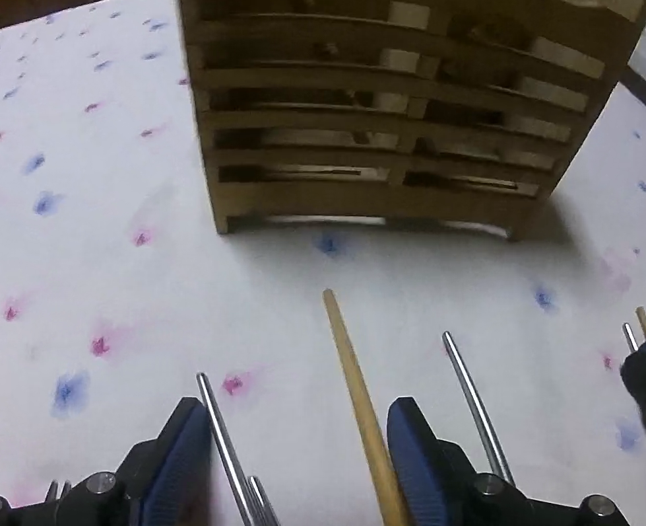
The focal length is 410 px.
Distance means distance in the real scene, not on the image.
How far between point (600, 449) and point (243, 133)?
17.6 centimetres

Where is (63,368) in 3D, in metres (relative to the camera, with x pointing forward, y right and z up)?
(0.117, -0.090, -0.035)

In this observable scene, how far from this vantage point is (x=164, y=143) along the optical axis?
0.625 ft

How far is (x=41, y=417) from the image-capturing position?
4.15 inches

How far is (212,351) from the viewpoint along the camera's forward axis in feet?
0.42

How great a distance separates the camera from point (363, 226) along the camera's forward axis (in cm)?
16.9

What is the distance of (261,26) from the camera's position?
9.6 cm

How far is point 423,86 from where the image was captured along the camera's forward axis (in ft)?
0.38

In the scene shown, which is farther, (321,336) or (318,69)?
(321,336)

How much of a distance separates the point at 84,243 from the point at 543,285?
0.20 metres

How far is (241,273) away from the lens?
0.15 meters

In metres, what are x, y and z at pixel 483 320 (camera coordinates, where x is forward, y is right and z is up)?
(0.148, 0.062, -0.021)

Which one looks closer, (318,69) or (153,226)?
(318,69)

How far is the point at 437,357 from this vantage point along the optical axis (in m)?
0.14

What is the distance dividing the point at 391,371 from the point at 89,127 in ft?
0.67

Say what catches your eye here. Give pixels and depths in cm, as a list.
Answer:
- metal chopstick (215, 431): 11.4 cm
- slatted wooden utensil holder (379, 100): 12.0 cm
- wooden chopstick (359, 390): 12.7 cm

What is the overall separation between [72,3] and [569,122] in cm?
120.8
